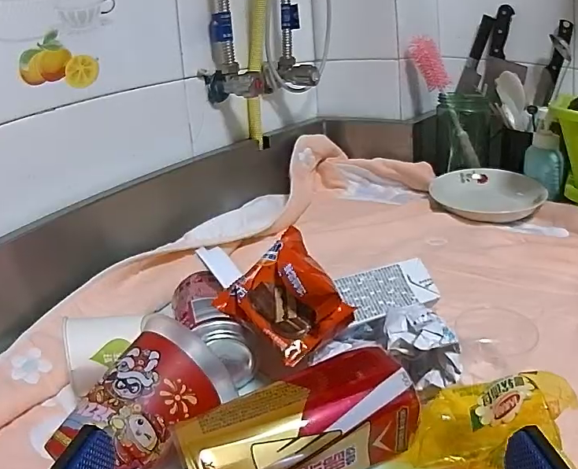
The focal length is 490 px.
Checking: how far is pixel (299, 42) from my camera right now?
30.7 in
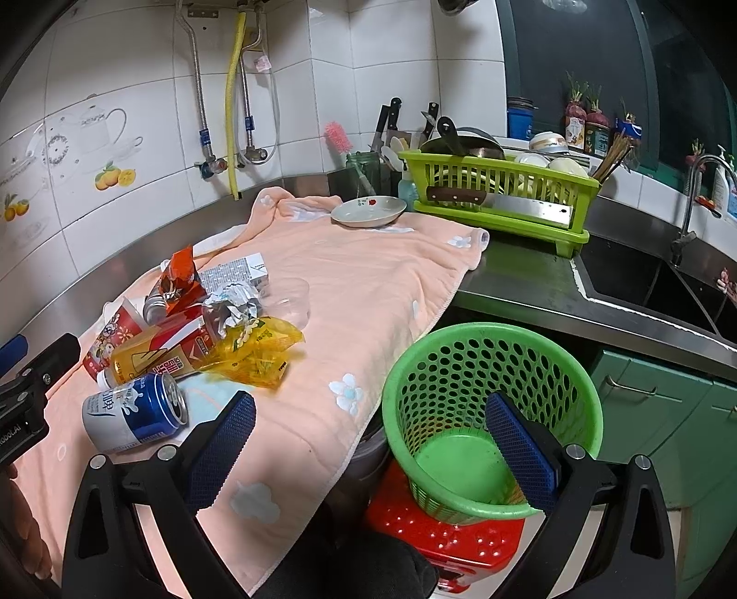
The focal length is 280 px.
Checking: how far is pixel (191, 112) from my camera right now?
17.5 in
